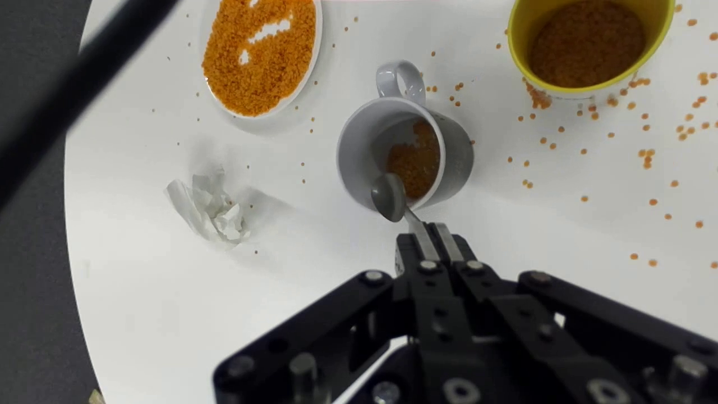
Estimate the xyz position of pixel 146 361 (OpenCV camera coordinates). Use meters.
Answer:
(-0.343, 0.265, 0.638)

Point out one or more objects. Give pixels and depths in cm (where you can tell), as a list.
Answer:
- white plate (312, 62): 41.2 cm
- metal spoon (388, 196)

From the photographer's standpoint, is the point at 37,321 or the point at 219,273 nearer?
the point at 219,273

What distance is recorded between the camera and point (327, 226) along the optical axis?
17.20 inches

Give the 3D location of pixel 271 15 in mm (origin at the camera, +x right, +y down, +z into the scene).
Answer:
(-94, -214, 442)

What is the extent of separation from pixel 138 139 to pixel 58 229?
2226mm

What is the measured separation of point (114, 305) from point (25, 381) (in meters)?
2.964

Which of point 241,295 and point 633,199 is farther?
point 241,295

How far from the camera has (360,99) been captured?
403 mm

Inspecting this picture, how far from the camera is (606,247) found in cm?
30.8

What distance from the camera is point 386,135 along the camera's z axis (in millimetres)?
363

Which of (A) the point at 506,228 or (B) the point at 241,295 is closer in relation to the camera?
(A) the point at 506,228

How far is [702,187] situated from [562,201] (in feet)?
0.290

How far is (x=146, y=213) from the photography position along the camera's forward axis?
0.603 m

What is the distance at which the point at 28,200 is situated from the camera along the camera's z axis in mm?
2437

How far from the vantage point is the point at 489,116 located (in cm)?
34.2

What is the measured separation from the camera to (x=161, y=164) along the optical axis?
57.4 cm

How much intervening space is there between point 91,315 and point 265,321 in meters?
0.435
